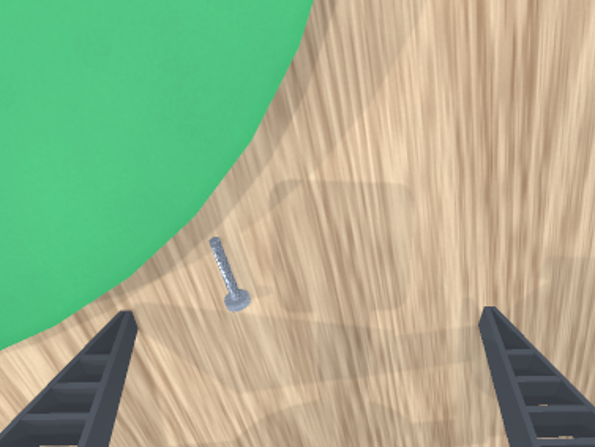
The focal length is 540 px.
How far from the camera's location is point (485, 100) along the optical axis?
14.4cm

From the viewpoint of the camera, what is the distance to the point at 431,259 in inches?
6.55

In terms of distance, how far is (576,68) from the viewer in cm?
14.5

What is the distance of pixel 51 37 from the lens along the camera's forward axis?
0.358 feet

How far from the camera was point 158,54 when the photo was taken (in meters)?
0.107

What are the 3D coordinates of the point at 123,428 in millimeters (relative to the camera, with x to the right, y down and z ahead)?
(-55, 66, 173)

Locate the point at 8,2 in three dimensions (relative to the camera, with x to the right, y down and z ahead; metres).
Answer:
(-0.054, -0.042, 0.108)

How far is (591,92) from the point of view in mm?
149

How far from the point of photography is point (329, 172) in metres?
0.144

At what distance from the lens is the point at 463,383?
19.9cm
